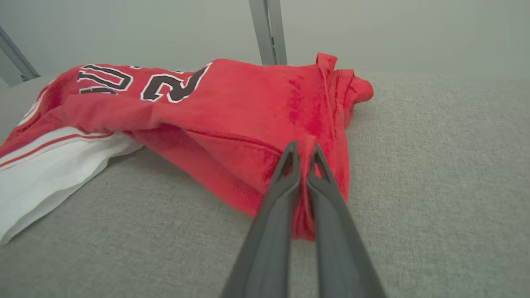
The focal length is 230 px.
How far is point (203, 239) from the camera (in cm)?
15.3
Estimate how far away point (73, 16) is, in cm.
68.3
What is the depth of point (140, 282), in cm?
13.7
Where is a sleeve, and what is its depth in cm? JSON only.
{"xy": [44, 172], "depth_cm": 18.2}
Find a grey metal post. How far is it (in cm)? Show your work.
Location: (265, 14)
Opposite edges: (251, 15), (281, 11)
Span in the image = sqrt((281 - 251)^2 + (15 - 11)^2) = 30 px
Actual span ≈ 7.9 cm
Depth = focal length * actual span / span in the image = 230 * 7.9 / 30 = 60.6 cm
